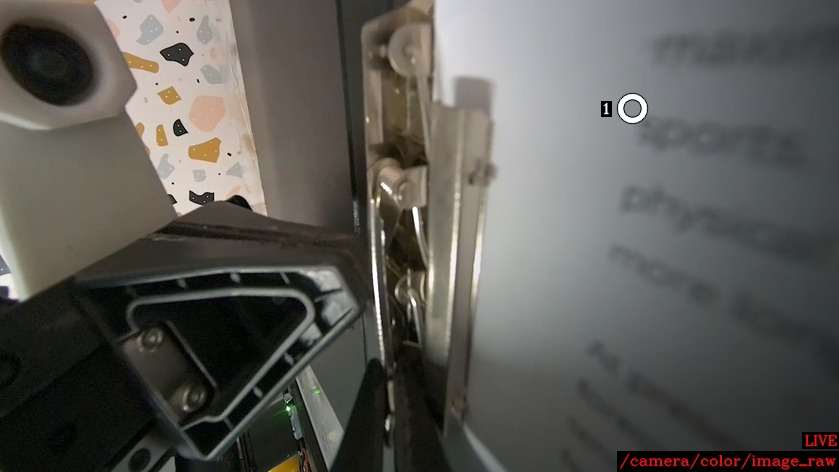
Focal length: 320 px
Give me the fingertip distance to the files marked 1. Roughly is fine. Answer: 88mm
